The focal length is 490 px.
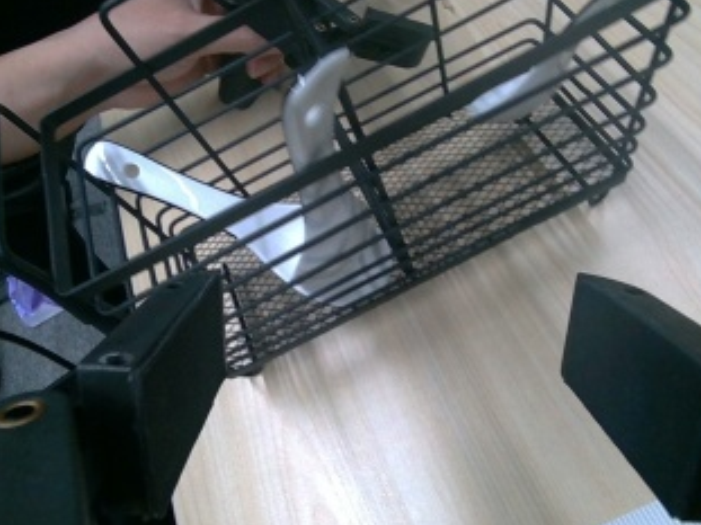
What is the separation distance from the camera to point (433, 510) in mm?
205

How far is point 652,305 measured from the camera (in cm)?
8.3

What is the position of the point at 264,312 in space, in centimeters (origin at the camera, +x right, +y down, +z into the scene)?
(-4.5, 2.6, 26.0)

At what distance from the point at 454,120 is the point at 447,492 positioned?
0.640 feet

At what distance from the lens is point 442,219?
0.854ft

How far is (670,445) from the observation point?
72 millimetres

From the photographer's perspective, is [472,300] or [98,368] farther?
[472,300]

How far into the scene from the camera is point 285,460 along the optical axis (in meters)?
0.230

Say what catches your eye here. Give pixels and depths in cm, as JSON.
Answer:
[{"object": "spoon", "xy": [321, 230], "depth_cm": 16.3}]

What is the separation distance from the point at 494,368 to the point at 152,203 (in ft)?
0.771

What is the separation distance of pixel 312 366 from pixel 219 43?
17.2 cm

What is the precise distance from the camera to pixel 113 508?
0.067 metres

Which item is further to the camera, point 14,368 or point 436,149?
point 14,368

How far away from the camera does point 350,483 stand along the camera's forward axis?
0.715ft

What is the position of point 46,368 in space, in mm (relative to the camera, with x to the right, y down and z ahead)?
(-722, 252, 1149)

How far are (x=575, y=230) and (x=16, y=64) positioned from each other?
0.311 m

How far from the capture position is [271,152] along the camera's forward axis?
0.292 m

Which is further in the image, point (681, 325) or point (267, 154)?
point (267, 154)
